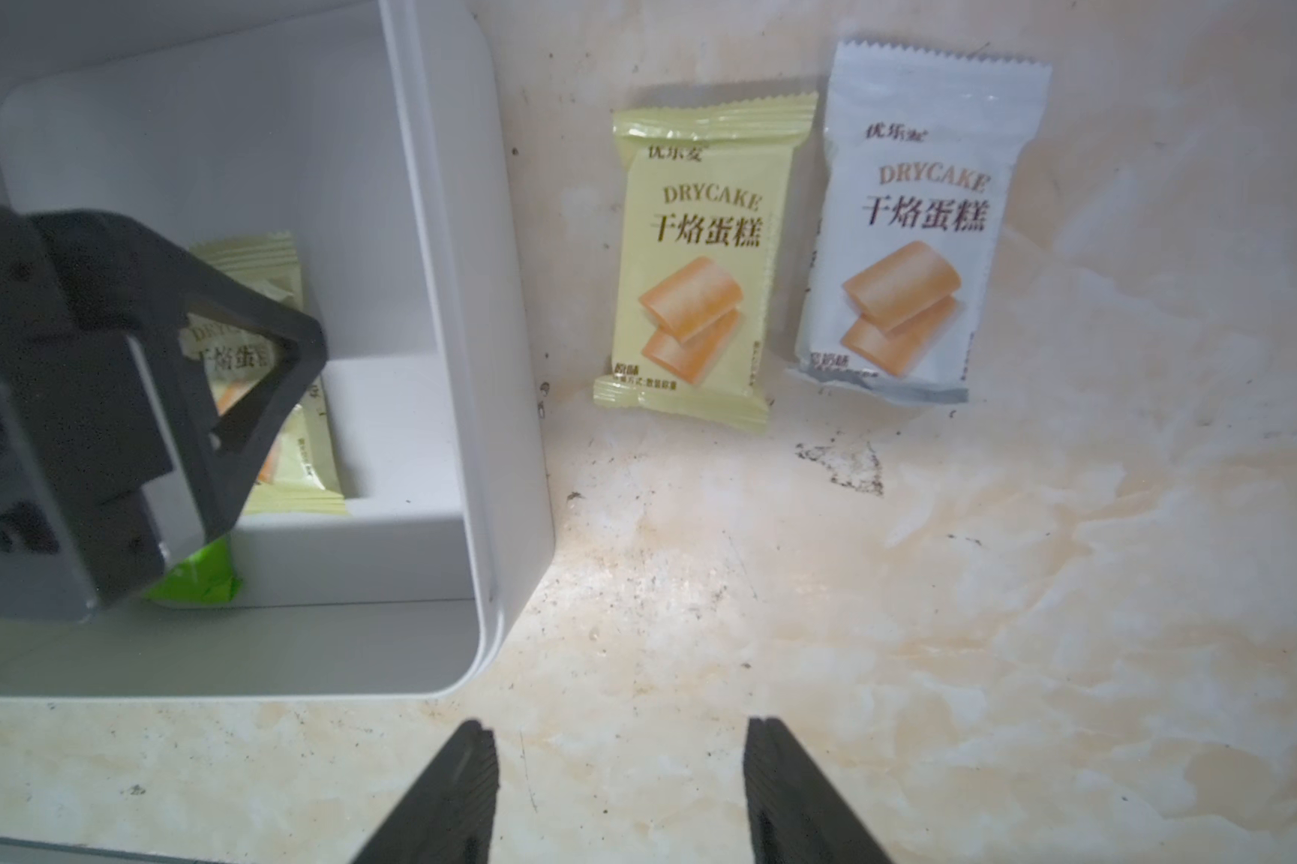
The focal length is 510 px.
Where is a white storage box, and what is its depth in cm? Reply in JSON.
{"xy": [185, 97], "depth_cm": 16.3}
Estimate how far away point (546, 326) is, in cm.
16.6
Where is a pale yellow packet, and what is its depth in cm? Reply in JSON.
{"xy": [705, 159], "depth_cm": 13.8}
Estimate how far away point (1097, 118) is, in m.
0.14
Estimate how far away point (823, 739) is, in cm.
18.3
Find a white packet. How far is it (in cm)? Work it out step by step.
Location: (930, 121)
Edge pixels: (822, 214), (997, 236)
Size in pixels = sqrt((997 - 822)**2 + (236 - 214)**2) = 176 px
True size ~ 4.5 cm
Distance from the camera = focal length * true size / size in pixels = 510 * 4.5 / 176 = 13.0 cm
